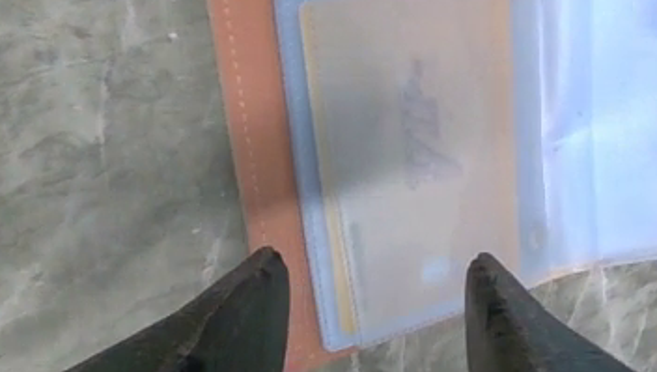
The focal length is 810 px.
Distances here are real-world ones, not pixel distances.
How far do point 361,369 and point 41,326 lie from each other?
84 mm

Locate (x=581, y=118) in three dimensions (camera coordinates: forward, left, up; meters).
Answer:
(0.214, -0.069, 0.018)

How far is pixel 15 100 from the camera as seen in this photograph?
17.0 cm

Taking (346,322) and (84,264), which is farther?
(346,322)

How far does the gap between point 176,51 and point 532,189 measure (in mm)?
101

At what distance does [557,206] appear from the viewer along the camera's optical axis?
0.726 feet

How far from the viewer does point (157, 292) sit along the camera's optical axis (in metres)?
0.19

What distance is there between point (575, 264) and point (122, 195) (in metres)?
0.13

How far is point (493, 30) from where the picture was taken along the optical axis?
0.649 ft

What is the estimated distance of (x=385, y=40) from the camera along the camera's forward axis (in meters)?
0.18

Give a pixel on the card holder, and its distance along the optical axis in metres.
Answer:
(262, 90), 0.181 metres

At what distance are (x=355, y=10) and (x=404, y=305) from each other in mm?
78

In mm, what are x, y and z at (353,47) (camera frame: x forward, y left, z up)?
(183, -6, 31)

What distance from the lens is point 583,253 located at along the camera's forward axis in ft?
0.75

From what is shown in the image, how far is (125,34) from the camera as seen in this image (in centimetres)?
17.4

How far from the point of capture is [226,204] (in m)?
0.19

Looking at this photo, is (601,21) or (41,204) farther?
(601,21)
